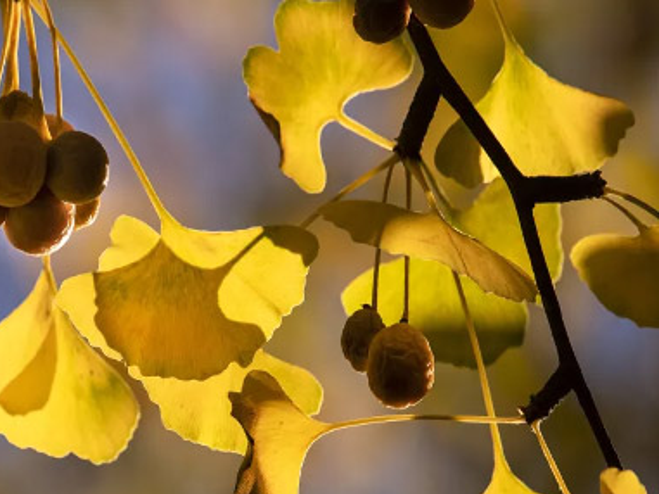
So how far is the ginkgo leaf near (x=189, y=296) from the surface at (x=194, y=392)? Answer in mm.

30

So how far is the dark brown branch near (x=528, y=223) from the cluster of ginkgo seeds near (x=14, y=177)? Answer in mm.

144

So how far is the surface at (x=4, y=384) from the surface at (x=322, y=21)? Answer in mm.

158

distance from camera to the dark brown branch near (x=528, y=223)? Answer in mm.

466

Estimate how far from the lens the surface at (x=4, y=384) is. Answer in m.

0.596

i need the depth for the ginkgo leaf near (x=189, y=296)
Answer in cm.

53.4

